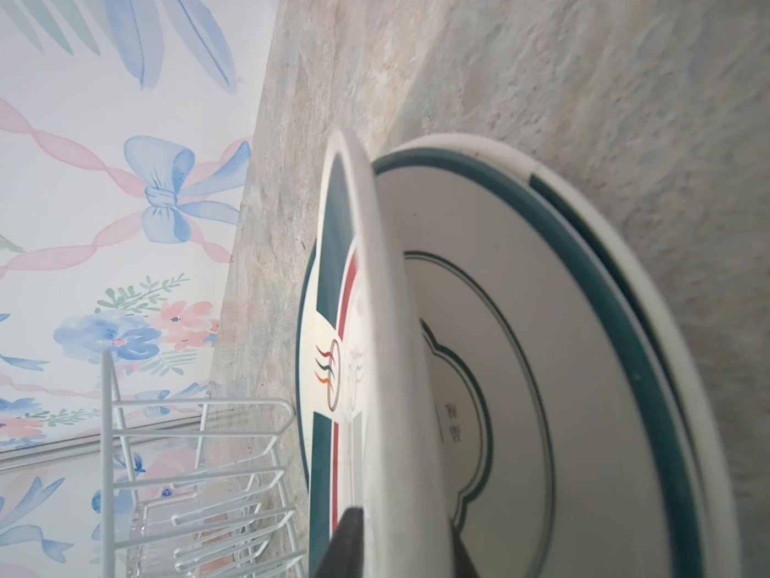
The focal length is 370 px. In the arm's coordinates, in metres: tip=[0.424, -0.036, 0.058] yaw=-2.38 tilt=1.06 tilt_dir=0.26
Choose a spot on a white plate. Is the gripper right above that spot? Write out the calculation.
White plate: pixel (343, 378)
Spot straight below the gripper: (474, 495)
Error right in the picture ≈ -0.064 m
Error up in the picture ≈ 0.024 m
Picture right, in the arm's axes = (cos(yaw), sin(yaw)) = (cos(-2.38), sin(-2.38)) = (-0.724, -0.690)
Picture up, in the arm's axes = (-sin(yaw), cos(yaw)) = (0.690, -0.724)
Move = error right × picture right + error up × picture up = -0.064 × (-0.724, -0.690) + 0.024 × (0.690, -0.724) = (0.063, 0.027) m
Goal = tip + move = (0.424, -0.036) + (0.063, 0.027) = (0.487, -0.009) m
Distance to move = √(0.063² + 0.027²) = 0.069 m
Lined up (within 0.02 m)? 0.069 ≥ 0.02, so no
